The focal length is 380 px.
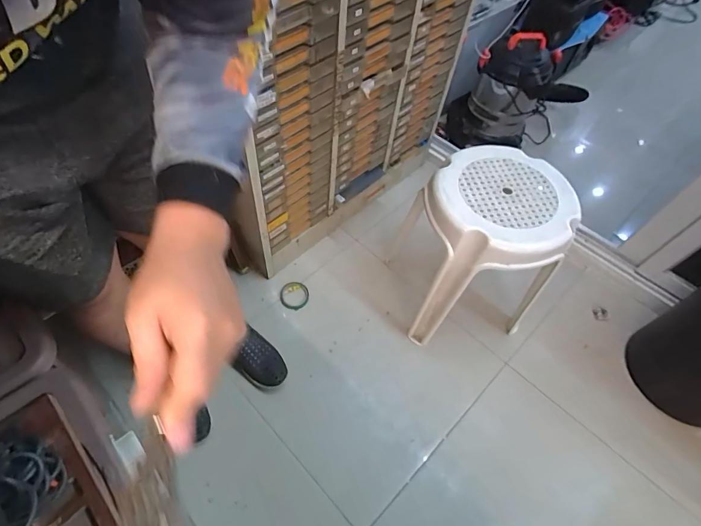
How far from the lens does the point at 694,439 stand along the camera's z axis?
1.091 m

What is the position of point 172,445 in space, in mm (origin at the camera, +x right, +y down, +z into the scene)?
(-118, 120, 240)

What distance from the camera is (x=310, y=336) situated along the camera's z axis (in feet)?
3.640

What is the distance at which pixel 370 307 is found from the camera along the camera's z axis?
1.189 metres

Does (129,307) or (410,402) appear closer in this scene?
(129,307)

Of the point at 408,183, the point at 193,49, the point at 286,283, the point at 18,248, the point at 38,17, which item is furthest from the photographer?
the point at 408,183

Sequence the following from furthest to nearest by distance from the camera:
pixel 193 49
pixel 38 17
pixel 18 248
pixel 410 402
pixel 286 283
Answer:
pixel 286 283, pixel 410 402, pixel 18 248, pixel 193 49, pixel 38 17

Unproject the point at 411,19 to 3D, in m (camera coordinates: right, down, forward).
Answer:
(0.137, -0.563, 0.933)

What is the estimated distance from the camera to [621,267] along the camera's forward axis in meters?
1.327

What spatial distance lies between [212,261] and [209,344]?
0.269 ft

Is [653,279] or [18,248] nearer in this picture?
[18,248]

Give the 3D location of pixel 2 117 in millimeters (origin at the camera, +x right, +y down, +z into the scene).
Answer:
(-336, -139, 352)

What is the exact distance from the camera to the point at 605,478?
105.9 centimetres

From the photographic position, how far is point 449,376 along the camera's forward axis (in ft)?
3.637

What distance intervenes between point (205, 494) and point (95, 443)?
0.395 meters

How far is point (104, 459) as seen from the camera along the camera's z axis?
0.545 metres

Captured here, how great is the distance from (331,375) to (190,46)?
0.881m

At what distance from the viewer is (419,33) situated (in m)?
0.998

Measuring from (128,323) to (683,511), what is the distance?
52.53 inches

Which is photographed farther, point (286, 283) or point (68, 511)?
point (286, 283)

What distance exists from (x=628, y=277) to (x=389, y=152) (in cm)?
89.3

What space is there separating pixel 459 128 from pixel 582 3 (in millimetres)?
606

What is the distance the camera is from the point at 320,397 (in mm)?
1026
